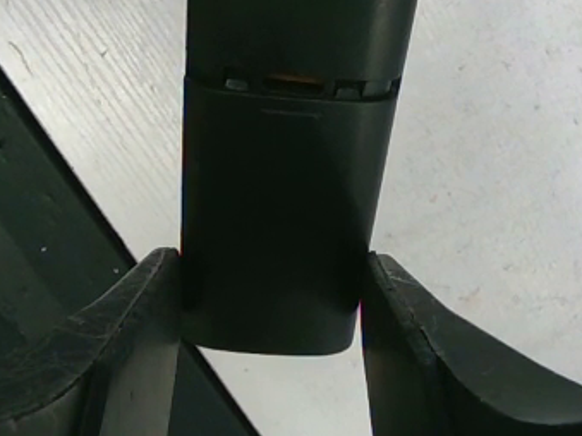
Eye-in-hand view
Pick the nearer of the spot at (234,399) and the spot at (323,328). Answer in a sentence.
Answer: The spot at (323,328) sits closer.
Pick the nearer of the spot at (509,273) and the spot at (423,368). Answer in a sentence.
Answer: The spot at (423,368) sits closer.
Pick the nearer of the spot at (66,110) and the spot at (364,330). Answer in a sentence.
Answer: The spot at (364,330) sits closer.
depth from camera for the spot at (126,387)
Answer in a sentence.
Answer: I'd say 0.088 m.
Give me the direct distance from the spot at (323,328) to the spot at (364,330). Answer in a sentence.
Answer: It's about 0.018 m.
need distance the spot at (234,399) to the spot at (66,110)
Tell me briefly.
Answer: Roughly 0.163 m.
How much distance lies between the spot at (126,387) and the spot at (423,368), point to point? Answer in a sentence.
Answer: It comes to 0.038 m.
